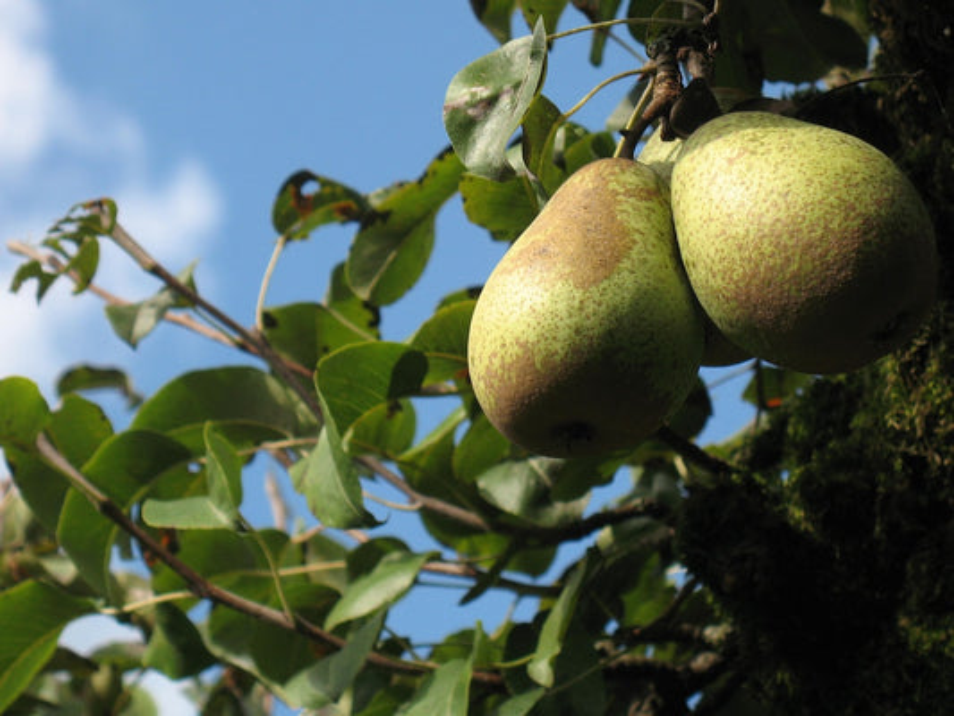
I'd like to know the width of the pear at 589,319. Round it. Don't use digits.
six centimetres
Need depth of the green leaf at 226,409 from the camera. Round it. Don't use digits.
seventy-four centimetres
